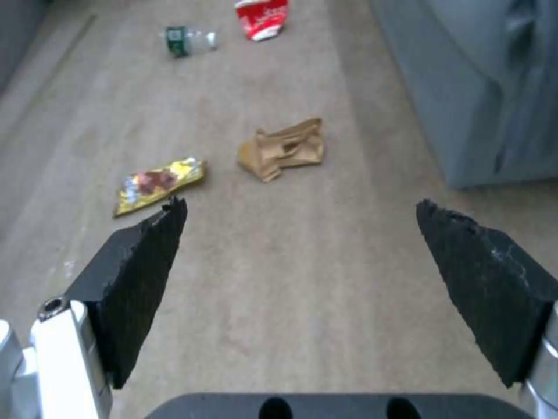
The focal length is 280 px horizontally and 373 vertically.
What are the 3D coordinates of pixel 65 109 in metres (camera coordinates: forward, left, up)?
(0.842, 0.641, 0.229)

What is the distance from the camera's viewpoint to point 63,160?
709 mm

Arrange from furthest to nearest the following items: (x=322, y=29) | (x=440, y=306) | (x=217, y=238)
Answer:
(x=322, y=29) > (x=217, y=238) > (x=440, y=306)

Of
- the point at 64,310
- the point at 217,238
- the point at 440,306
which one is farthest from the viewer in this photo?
the point at 217,238

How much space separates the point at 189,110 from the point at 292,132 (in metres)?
0.33

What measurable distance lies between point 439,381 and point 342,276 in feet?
0.53

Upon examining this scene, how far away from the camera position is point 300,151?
57.2 centimetres

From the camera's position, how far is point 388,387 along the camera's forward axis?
14.12 inches

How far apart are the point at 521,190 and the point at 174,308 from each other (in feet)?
1.96

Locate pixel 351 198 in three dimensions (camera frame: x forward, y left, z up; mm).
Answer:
(519, -133, 17)

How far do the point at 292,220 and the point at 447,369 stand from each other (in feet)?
0.92

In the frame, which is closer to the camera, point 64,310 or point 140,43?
point 64,310

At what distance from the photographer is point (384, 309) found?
0.41m

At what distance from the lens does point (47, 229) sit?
0.59 m

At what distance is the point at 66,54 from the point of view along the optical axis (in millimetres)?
1044

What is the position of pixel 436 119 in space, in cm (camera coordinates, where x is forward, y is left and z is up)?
(50.6, -28.2, 12.3)

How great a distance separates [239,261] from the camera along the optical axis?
0.49 meters

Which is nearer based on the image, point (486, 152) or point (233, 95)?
point (486, 152)

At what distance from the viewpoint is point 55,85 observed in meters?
0.93

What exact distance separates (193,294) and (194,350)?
0.07 meters

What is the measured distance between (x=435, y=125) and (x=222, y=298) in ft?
1.44

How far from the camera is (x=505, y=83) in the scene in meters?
0.32

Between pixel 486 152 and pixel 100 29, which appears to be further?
pixel 100 29
